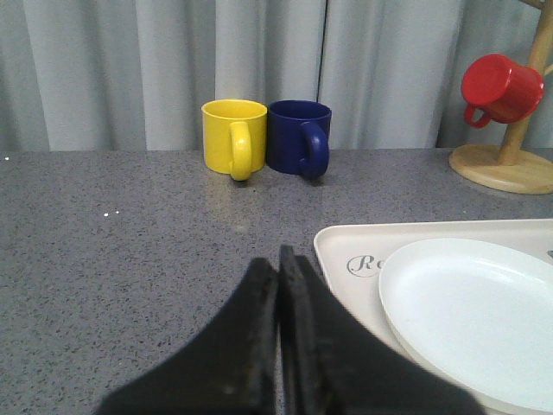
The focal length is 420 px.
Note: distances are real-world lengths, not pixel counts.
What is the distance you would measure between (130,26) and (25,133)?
0.238 metres

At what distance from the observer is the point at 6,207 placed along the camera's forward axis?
1.584 feet

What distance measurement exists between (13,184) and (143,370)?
1.173ft

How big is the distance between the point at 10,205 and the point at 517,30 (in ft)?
2.349

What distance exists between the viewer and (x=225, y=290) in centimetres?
37.2

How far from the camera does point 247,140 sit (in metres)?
0.525

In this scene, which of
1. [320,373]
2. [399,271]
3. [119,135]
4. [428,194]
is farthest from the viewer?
[119,135]

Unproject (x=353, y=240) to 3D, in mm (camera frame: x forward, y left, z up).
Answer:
(446, -81, -55)

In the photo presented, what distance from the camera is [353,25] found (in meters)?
0.593

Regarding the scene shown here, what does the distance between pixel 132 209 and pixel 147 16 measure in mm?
256

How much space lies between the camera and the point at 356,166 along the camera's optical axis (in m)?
0.625

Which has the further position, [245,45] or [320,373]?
[245,45]

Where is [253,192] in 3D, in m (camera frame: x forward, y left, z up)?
(0.537, 0.030, -0.005)

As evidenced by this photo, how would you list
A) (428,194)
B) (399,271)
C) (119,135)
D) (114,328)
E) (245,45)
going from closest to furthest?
(114,328) < (399,271) < (428,194) < (245,45) < (119,135)

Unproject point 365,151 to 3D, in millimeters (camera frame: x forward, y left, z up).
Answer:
(679, -142, 58)

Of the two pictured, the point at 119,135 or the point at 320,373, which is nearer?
the point at 320,373

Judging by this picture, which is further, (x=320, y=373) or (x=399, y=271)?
(x=399, y=271)

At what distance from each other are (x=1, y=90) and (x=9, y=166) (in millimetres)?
124

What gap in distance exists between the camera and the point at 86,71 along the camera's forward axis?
0.593 meters

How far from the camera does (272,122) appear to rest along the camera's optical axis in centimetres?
57.4

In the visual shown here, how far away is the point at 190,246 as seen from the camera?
42.9 centimetres

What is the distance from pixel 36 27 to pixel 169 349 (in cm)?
45.9

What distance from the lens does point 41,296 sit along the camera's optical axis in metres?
0.358
